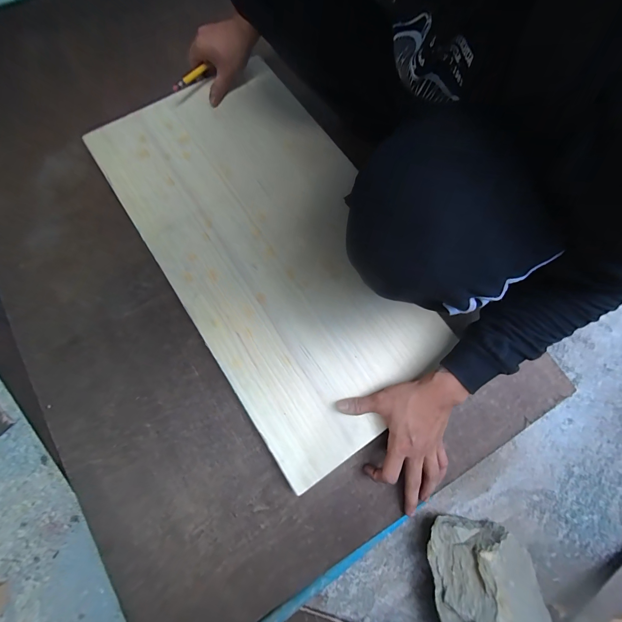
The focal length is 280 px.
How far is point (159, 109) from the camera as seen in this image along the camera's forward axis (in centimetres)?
55.1

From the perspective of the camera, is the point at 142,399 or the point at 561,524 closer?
the point at 142,399

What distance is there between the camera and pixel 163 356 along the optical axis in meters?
0.453

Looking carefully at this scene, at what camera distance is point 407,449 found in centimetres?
38.0

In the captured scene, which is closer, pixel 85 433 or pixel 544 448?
pixel 85 433

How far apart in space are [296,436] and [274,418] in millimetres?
42

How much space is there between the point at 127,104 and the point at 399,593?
4.191 feet

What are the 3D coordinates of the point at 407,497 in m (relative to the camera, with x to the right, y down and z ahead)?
(0.137, 0.264, 0.397)

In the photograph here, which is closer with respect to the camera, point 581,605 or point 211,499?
point 211,499

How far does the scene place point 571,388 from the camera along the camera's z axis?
456mm

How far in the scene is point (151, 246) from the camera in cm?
47.5

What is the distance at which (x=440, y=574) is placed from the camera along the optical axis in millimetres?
430

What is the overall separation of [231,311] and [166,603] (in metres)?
0.414

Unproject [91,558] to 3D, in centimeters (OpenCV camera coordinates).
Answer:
(-36.9, 41.6, 47.0)

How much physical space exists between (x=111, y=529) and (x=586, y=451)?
81.1 cm

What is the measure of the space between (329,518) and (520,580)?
320mm

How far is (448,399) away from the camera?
0.370 meters

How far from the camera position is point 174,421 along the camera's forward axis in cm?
43.5

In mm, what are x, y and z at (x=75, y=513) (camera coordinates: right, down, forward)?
(-411, 352, 488)

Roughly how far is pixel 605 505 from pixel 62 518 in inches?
37.59

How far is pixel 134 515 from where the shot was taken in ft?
1.331
